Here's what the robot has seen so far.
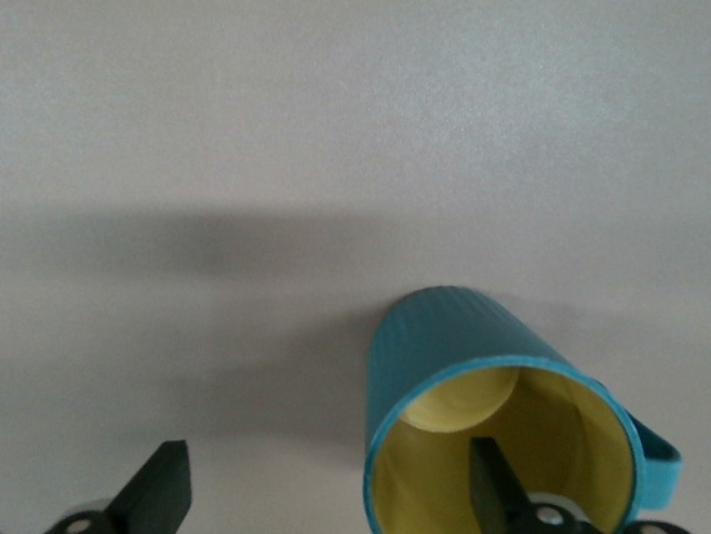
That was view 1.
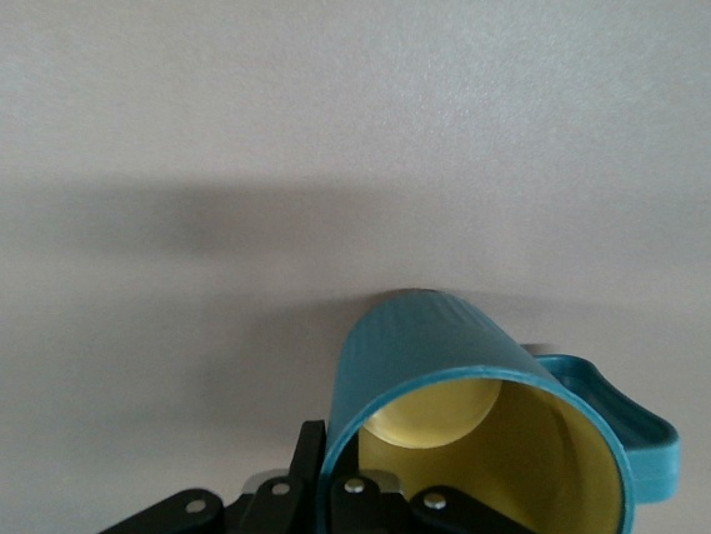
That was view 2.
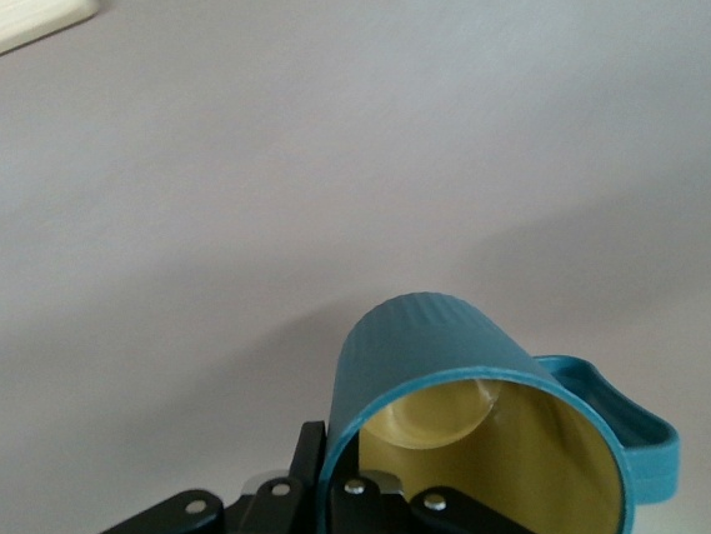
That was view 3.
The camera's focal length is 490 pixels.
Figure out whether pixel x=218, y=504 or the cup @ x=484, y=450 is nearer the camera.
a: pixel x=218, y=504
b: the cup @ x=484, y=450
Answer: a
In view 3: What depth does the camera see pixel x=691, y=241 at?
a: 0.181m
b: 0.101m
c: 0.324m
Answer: c
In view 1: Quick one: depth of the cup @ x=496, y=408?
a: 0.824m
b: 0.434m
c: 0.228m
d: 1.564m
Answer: c
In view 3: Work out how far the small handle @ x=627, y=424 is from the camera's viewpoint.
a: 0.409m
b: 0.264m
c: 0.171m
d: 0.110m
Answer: c
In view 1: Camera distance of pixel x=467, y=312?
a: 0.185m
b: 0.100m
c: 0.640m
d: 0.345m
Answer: a
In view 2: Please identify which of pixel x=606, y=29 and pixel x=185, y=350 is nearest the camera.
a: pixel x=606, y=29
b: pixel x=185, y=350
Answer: a
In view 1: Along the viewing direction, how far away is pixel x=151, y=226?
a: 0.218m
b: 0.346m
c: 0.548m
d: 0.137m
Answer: a
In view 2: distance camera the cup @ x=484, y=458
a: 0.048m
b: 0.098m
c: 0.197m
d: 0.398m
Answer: c
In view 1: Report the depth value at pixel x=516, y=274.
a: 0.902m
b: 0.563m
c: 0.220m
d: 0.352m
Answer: c
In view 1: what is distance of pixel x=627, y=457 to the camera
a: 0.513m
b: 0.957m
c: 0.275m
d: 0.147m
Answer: d
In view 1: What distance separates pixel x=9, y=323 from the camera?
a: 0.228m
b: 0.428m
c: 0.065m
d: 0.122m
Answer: a
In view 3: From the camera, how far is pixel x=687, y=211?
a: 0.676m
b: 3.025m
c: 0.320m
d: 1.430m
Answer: c
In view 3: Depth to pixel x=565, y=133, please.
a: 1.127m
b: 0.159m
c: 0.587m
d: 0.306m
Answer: d
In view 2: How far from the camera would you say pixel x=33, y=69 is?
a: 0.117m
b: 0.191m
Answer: b
